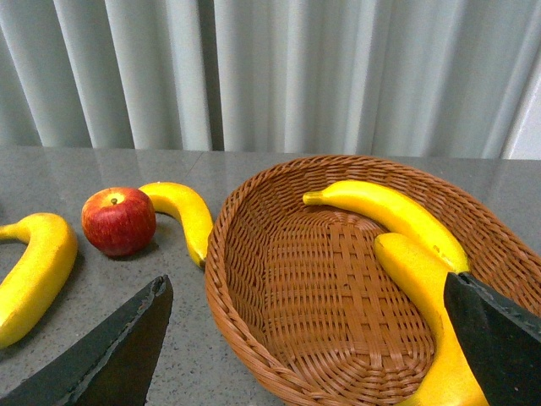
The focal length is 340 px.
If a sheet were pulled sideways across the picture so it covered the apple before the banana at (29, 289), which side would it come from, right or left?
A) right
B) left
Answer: A
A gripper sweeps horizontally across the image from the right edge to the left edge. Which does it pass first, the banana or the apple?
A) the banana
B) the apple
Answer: B
